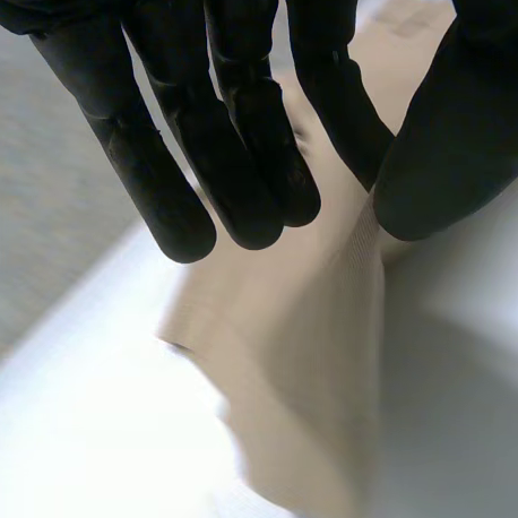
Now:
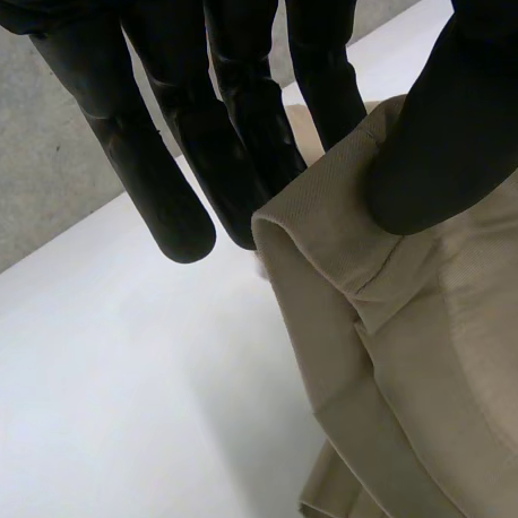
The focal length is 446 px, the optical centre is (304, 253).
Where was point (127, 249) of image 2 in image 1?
[154, 260]
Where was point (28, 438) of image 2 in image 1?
[83, 435]
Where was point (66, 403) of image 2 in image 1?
[110, 401]
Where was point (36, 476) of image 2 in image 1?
[90, 465]
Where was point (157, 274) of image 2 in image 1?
[179, 276]
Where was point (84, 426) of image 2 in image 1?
[125, 418]
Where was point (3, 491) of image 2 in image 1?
[67, 481]
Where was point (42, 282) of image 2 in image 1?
[88, 304]
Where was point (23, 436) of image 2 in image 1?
[79, 434]
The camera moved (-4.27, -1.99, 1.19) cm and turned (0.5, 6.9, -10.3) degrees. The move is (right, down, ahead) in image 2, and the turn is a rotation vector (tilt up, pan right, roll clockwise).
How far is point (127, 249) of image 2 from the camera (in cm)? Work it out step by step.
Same point in image 1: (154, 260)
Lens distortion: small
Without the rotation = (154, 260) rotated by (-0.5, -6.9, 10.3) degrees = (93, 231)
Shift in x = 93 - 127 = -34 px
Pixels from centre = 93 - 304 = -211 px
Depth = (focal length · move right - pixels from centre · move ahead) / shift = (446 · (-4.27) - (-211) · 1.19) / (-34) = (-1904.42 - (-251.09)) / (-34) = -1653.33 / (-34) = 48.6 cm
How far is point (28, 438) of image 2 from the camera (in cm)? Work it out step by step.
Same point in image 1: (83, 435)
Lens distortion: small
Without the rotation = (83, 435) rotated by (-0.5, -6.9, 10.3) degrees = (-22, 403)
Shift in x = -22 - 28 = -50 px
Pixels from centre = -22 - 304 = -326 px
Depth = (focal length · move right - pixels from centre · move ahead) / shift = (446 · (-4.27) - (-326) · 1.19) / (-50) = (-1904.42 - (-387.94)) / (-50) = -1516.48 / (-50) = 30.3 cm
